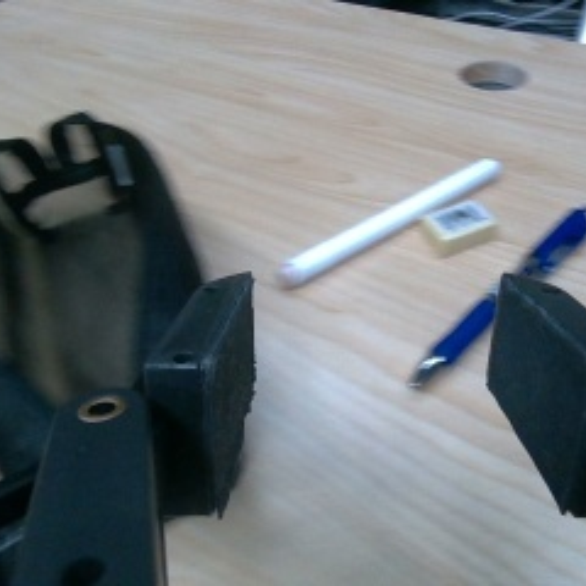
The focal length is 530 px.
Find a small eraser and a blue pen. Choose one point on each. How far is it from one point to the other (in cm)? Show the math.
Small eraser: pixel (460, 225), depth ≈ 26.8 cm
Blue pen: pixel (565, 238), depth ≈ 26.2 cm
Difference in the image plane ≈ 5.1 cm
Depth difference = 26.8 − 26.2 = 0.6 cm
Total distance = √(difference in the image plane² + depth difference²) = √(5.1² + 0.6²) = 5.1 cm
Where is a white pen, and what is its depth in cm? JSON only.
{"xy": [369, 230], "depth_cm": 27.3}
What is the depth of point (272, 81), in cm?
41.6
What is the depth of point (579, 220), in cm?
26.8
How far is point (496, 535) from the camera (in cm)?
17.9
